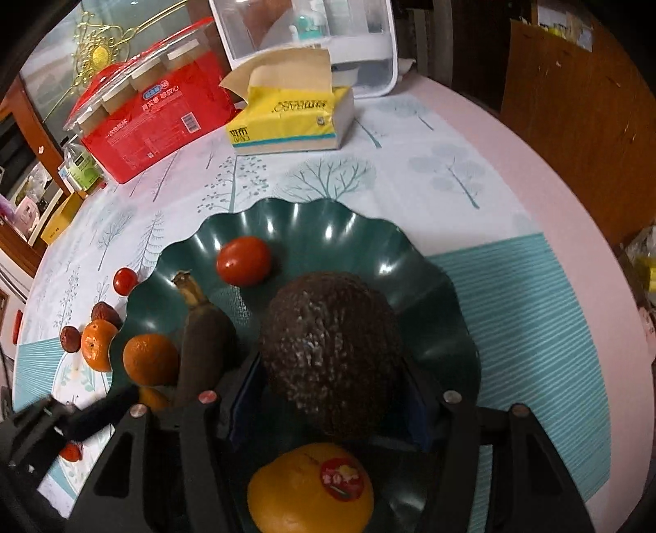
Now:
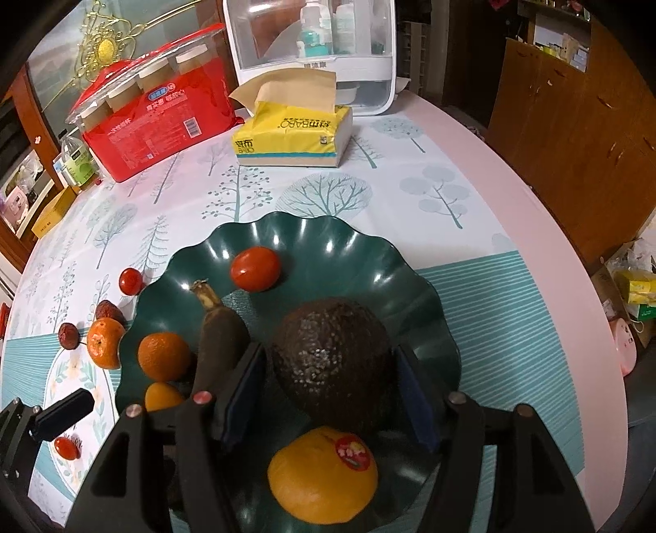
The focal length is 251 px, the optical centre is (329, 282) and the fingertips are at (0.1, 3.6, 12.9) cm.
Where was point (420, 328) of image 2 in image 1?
[432, 324]
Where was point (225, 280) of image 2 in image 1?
[212, 275]
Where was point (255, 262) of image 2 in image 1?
[242, 253]
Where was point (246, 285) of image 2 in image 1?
[233, 279]
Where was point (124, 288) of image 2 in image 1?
[119, 289]
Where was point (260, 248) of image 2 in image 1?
[248, 238]
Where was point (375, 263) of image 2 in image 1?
[379, 249]
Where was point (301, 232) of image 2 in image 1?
[294, 218]
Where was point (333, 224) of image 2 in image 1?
[330, 207]
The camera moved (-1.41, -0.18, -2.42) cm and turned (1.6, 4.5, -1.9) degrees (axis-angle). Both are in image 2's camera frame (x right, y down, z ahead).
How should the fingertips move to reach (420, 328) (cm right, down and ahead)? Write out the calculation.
Same point in image 1: (432, 324)
Lens distortion: small
With the camera's turn undone = (432, 324) rotated by (-1.6, -4.5, 1.9) degrees = (409, 333)
Parallax in x = 409 - 420 = -11 px
Pixels from centre = 409 - 329 = 80 px
Depth = (focal length × move right - pixels from centre × move ahead) / parallax = (251 × (-1.41) - 80 × (-2.42)) / (-11) = (-353.91 - (-193.6)) / (-11) = -160.31 / (-11) = 14.6 cm
Right of the camera ≈ 5.6 cm
Down from the camera ≈ 2.8 cm
Offset = (right, down, depth) - fingertips = (5.6, 2.8, 14.6) - (0.1, 3.6, 12.9) = (5.5, -0.8, 1.7) cm
Is that point where the fingertips would close? no
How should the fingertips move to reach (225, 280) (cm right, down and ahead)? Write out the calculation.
Same point in image 1: (212, 275)
Lens distortion: small
With the camera's turn undone = (212, 275) rotated by (-1.6, -4.5, 1.9) degrees = (187, 278)
Parallax in x = 187 - 225 = -38 px
Pixels from centre = 187 - 329 = -142 px
Depth = (focal length × move right - pixels from centre × move ahead) / parallax = (251 × (-1.41) - (-142) × (-2.42)) / (-38) = (-353.91 - 343.64) / (-38) = -697.55 / (-38) = 18.4 cm
Right of the camera ≈ -8.1 cm
Down from the camera ≈ -0.1 cm
Offset = (right, down, depth) - fingertips = (-8.1, -0.1, 18.4) - (0.1, 3.6, 12.9) = (-8.2, -3.7, 5.5) cm
Is that point where the fingertips would close? no
